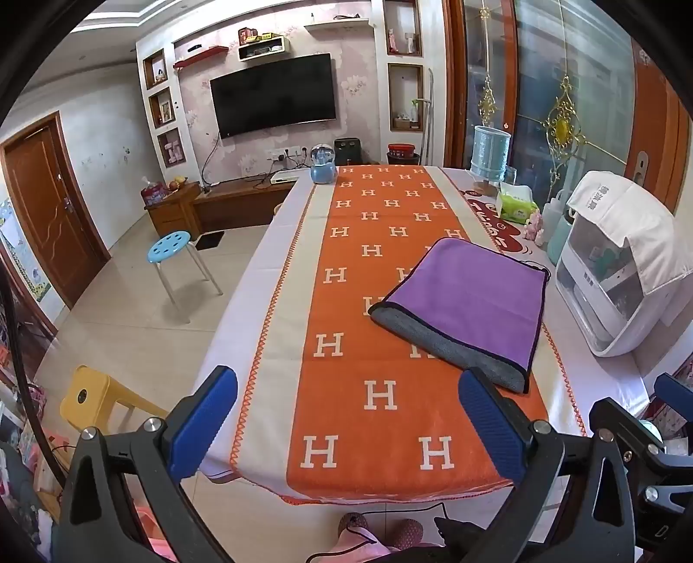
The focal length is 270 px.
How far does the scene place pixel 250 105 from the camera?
1826 mm

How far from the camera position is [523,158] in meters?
0.78

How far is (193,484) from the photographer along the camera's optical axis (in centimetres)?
83.2

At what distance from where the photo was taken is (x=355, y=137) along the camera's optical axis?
209.0cm

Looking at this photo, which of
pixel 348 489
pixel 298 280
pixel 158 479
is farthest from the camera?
pixel 298 280

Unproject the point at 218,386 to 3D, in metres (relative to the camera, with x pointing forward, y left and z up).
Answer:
(0.093, 0.051, -0.037)

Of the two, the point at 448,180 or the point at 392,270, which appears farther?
the point at 448,180

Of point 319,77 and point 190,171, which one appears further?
point 190,171

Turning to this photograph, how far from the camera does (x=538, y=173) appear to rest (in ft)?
2.34

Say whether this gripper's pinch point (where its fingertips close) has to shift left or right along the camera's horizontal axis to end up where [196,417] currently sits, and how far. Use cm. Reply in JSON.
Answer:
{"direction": "left", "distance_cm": 5.1}

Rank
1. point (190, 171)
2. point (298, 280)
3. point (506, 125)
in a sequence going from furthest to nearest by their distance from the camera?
1. point (190, 171)
2. point (506, 125)
3. point (298, 280)

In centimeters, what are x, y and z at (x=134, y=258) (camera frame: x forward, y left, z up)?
(228.1, 237.0, 39.7)

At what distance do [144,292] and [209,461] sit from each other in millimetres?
2190

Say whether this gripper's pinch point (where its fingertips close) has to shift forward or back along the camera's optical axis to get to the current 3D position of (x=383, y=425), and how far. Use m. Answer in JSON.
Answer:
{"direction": "forward", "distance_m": 0.191}

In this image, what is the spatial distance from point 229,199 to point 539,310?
2.41 metres

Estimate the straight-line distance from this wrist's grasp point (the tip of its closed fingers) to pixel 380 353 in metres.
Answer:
0.29

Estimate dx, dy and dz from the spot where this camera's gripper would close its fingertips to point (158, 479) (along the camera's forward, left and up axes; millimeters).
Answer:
(-88, 48, -13)

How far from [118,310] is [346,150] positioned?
2.41 metres

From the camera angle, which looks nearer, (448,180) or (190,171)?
(448,180)

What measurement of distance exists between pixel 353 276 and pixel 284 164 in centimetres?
214.8

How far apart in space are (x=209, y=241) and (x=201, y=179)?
0.73 m

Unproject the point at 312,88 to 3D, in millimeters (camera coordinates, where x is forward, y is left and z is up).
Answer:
(1745, 272, 1721)

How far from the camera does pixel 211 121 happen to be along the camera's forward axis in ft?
6.31

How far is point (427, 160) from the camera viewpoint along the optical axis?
197.8 centimetres

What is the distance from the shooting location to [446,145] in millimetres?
1598

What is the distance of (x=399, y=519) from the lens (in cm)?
71.3

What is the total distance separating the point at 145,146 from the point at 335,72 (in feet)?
8.92
